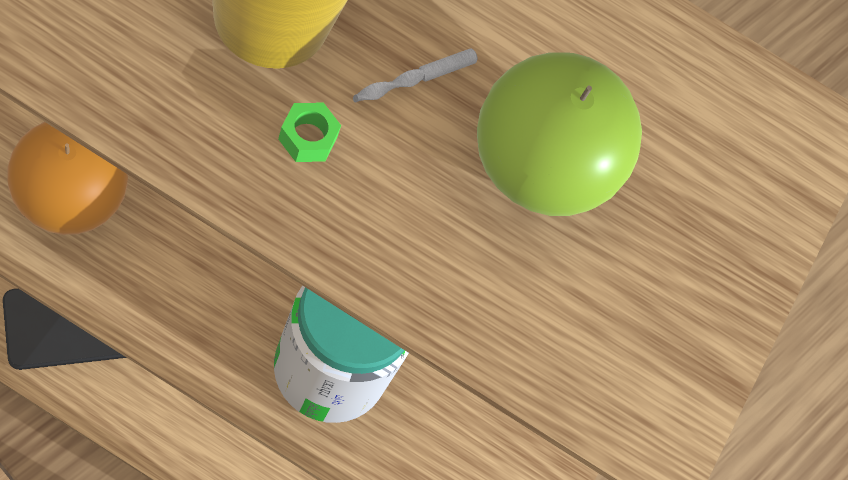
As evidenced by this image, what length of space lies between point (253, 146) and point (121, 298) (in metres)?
0.280

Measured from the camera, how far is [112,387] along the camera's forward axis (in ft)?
3.889

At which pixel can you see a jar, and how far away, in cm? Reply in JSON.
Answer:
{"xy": [332, 361], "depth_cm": 82.7}

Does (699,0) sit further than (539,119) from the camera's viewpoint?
Yes

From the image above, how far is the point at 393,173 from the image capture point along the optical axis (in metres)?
0.703

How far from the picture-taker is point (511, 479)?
3.089ft

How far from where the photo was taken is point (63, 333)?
3.891 feet

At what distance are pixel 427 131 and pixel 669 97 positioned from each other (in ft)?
0.450

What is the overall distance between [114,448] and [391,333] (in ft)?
1.857

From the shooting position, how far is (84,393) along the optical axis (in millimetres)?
1179

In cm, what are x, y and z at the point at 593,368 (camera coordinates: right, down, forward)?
(8.2, 6.2, 68.5)

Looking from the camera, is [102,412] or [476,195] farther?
[102,412]

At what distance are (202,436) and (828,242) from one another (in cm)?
64.6

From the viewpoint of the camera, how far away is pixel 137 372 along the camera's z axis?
1195 millimetres

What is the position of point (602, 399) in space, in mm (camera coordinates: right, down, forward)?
(86, 77, 680)

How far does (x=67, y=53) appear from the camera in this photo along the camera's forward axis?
0.690 meters

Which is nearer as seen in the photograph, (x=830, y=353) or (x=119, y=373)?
(x=119, y=373)

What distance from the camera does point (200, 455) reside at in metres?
1.179
